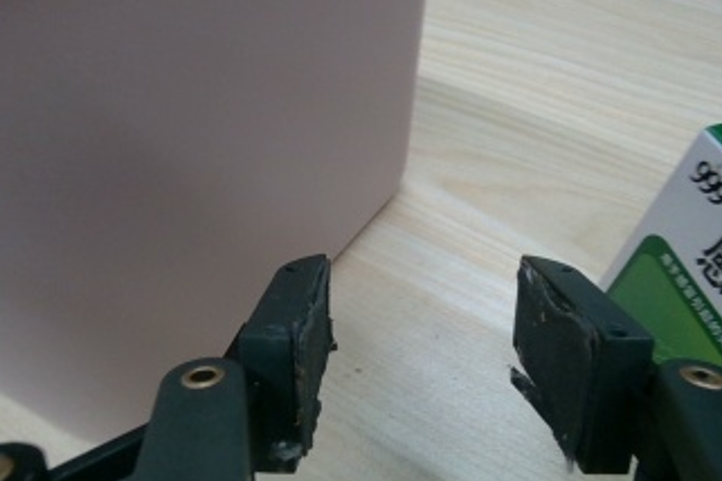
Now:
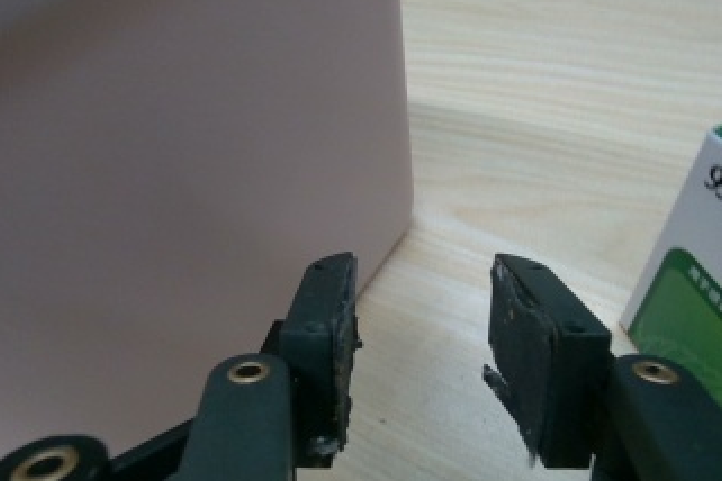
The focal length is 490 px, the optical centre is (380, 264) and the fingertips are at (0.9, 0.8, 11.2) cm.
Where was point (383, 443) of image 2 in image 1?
[357, 391]
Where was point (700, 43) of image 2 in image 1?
[680, 57]
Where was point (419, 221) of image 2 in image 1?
[407, 187]
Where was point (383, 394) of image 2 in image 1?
[360, 346]
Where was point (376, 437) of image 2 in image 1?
[351, 384]
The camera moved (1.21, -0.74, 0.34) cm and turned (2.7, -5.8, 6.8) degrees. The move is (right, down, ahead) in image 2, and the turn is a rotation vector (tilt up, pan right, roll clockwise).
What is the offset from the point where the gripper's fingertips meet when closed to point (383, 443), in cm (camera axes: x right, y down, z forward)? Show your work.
In image 1: (357, 391)
Lens distortion: small
Corrected for the turn = (357, 391) rotated by (-2.7, 5.8, -6.8) degrees = (423, 415)
Parallax in x = 423 - 383 = 40 px
Pixels from centre = 423 - 380 = 43 px
Depth = (focal length · move right - pixels from centre · move ahead) / parallax = (490 · 1.21 - 43 · 0.34) / 40 = (592.9 - 14.62) / 40 = 578.28 / 40 = 14.5 cm
Right of the camera = (x - centre x) · depth / focal length = (383 - 380) · 14.5 / 490 = 0.1 cm
Down from the camera = (y - centre y) · depth / focal length = (443 - 264) · 14.5 / 490 = 5.3 cm
Offset = (right, down, depth) - fingertips = (0.1, 5.3, 14.5) - (0.9, 0.8, 11.2) = (-0.8, 4.5, 3.3) cm
Would the fingertips close on that exact spot? no
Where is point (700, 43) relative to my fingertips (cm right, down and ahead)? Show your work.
In image 1: (680, 57)
Lens distortion: small
Corrected for the turn = (680, 57) rotated by (-2.7, 5.8, -6.8) degrees = (718, 32)
Parallax in x = 718 - 700 = 18 px
Pixels from centre = 718 - 380 = 338 px
Depth = (focal length · move right - pixels from centre · move ahead) / parallax = (490 · 1.21 - 338 · 0.34) / 18 = (592.9 - 114.92) / 18 = 477.98 / 18 = 26.6 cm
Right of the camera ≈ 17.6 cm
Down from the camera ≈ -12.1 cm
Offset = (right, down, depth) - fingertips = (17.6, -12.1, 26.6) - (0.9, 0.8, 11.2) = (16.7, -12.9, 15.4) cm
Would the fingertips close on that exact spot? no
